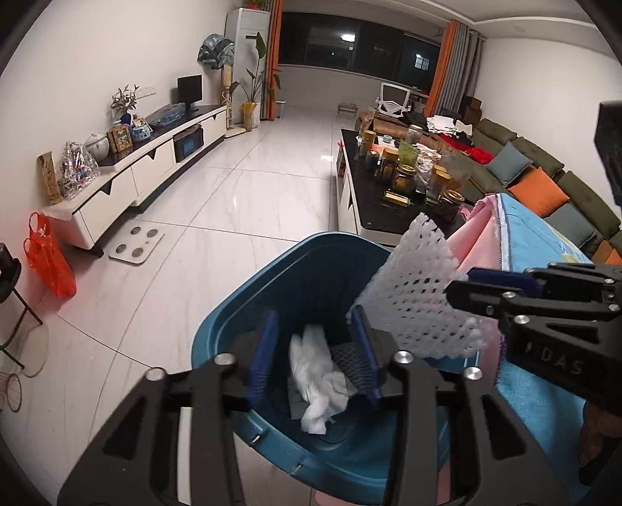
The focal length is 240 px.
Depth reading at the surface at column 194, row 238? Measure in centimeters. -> 111.7
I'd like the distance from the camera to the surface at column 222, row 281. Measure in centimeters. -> 94.6
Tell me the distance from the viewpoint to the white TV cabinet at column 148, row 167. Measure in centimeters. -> 118.4
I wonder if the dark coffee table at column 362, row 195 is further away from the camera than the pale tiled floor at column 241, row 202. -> No.
